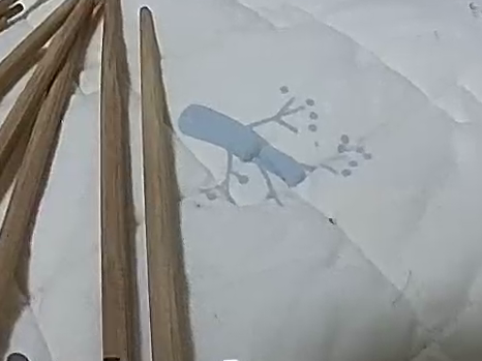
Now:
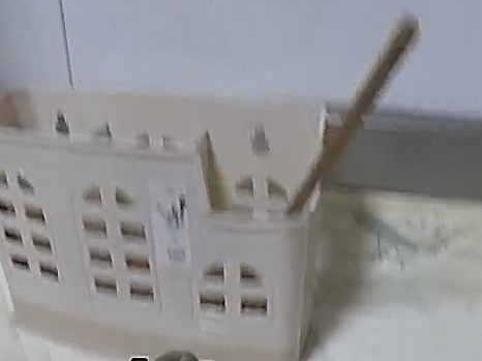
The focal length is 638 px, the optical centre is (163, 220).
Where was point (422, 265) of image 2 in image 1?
out of view
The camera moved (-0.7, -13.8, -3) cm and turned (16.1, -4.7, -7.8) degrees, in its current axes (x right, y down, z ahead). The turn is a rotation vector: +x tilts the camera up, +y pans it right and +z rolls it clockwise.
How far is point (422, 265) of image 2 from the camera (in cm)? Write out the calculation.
Same point in image 1: out of view, so can't triangulate
Depth ≈ 39.0 cm
